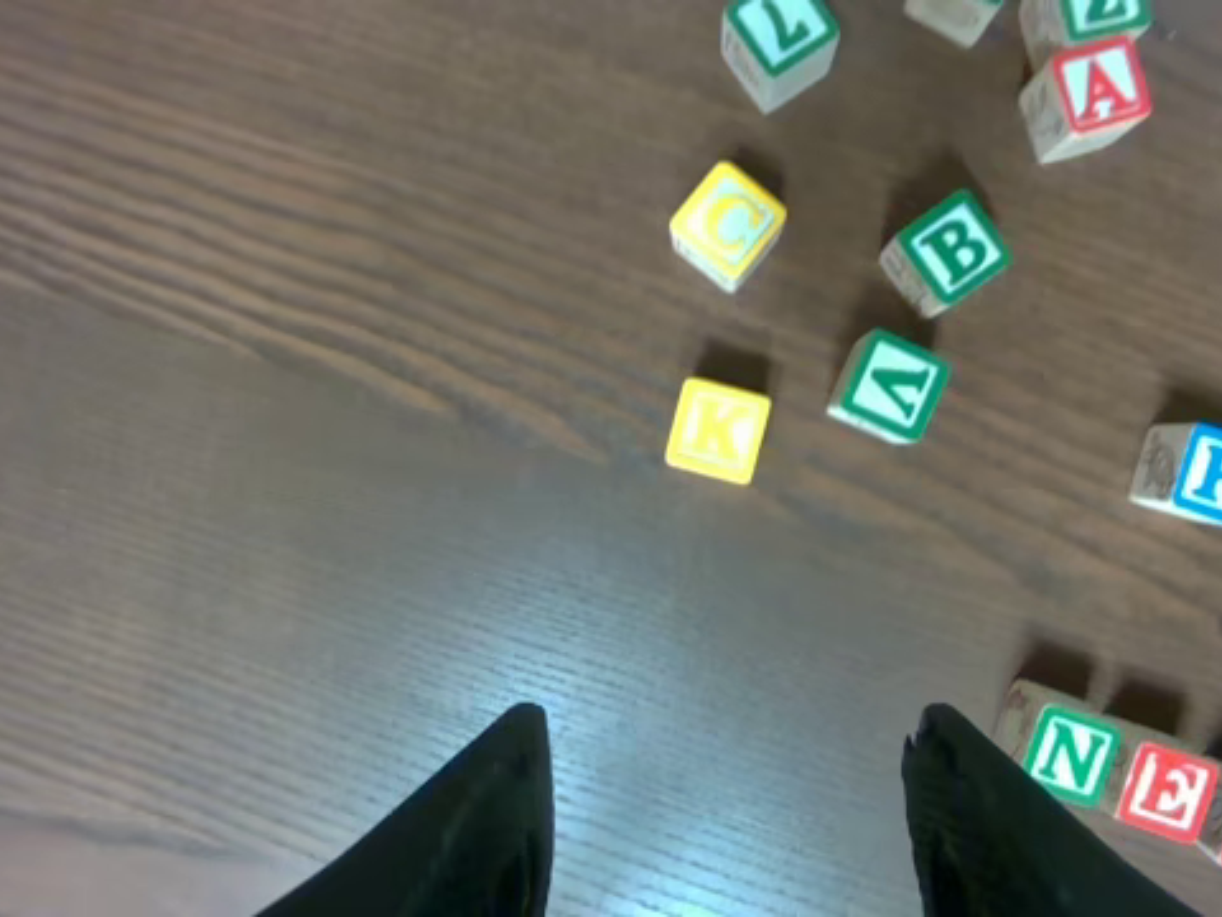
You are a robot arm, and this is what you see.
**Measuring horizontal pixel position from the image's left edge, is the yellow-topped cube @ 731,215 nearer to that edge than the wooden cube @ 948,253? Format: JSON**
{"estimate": "yes"}

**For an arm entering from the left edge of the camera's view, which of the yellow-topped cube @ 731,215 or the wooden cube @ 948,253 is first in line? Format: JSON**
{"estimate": "the yellow-topped cube"}

